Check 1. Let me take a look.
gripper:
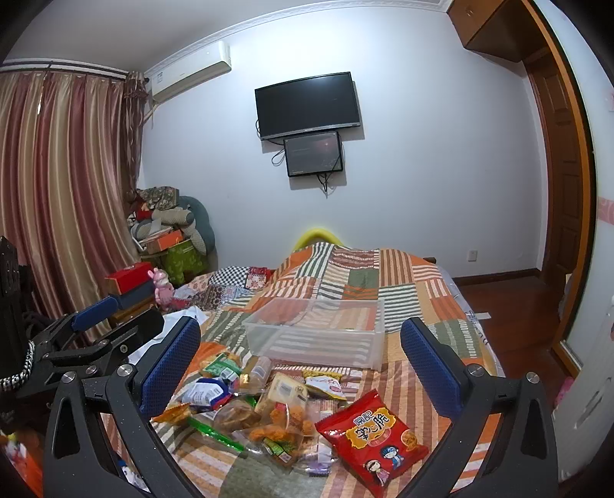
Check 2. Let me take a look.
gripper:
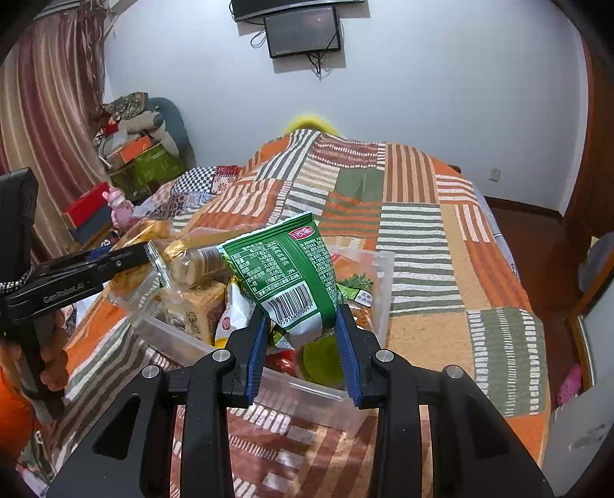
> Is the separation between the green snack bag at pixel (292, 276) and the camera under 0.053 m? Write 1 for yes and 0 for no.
0
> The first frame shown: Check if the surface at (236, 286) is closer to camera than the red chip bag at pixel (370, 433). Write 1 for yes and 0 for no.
0
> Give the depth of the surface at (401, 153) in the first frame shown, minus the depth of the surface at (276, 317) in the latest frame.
1.35 m.
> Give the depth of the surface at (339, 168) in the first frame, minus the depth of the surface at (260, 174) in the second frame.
0.99 m.
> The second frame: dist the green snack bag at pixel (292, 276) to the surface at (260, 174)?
0.47 m.
